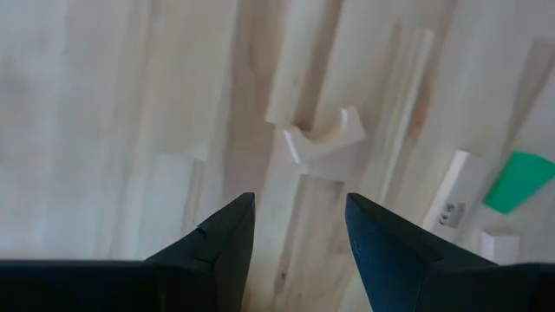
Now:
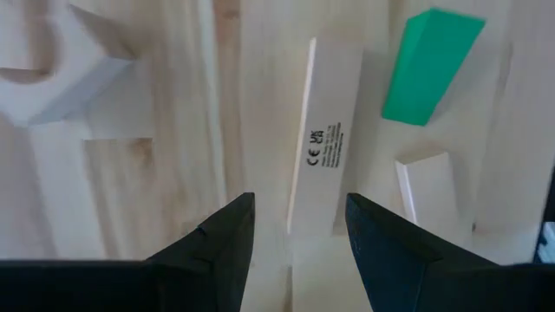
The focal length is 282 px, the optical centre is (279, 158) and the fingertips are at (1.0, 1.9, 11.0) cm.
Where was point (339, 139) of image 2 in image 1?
[461, 213]
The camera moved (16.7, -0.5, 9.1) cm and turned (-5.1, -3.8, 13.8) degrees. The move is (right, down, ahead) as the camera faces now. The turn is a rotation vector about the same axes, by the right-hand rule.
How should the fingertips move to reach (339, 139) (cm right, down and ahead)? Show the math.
Same point in image 1: (461, 213)
Lens distortion: small
Corrected for the turn = (461, 213) rotated by (5.1, 3.8, -13.8) degrees = (493, 141)
Parallax in x = 493 - 339 = 154 px
Pixels from centre = 493 - 279 = 214 px
Depth = (focal length · move right - pixels from centre · move ahead) / parallax = (282 · 16.7 - 214 · 9.1) / 154 = (4709.4 - 1947.4) / 154 = 2762 / 154 = 17.9 cm
Right of the camera = (x - centre x) · depth / focal length = (339 - 279) · 17.9 / 282 = 3.8 cm
Down from the camera = (y - centre y) · depth / focal length = (139 - 158) · 17.9 / 282 = -1.2 cm
Offset = (right, down, depth) - fingertips = (3.8, -1.2, 17.9) - (1.0, 1.9, 11.0) = (2.8, -3.1, 6.9) cm
Between the fingers? no
